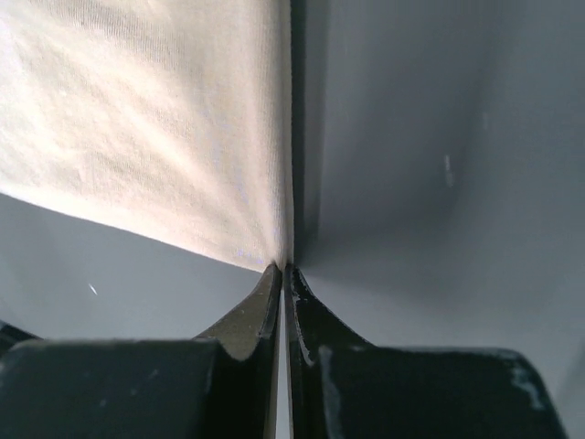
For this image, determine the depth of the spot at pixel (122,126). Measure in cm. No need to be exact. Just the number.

14

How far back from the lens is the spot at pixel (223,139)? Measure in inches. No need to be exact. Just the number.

5

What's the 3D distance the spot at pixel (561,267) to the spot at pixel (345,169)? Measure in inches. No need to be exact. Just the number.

3

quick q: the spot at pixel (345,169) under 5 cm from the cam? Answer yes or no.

no

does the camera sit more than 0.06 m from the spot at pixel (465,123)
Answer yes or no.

yes

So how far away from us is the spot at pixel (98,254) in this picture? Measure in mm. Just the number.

218

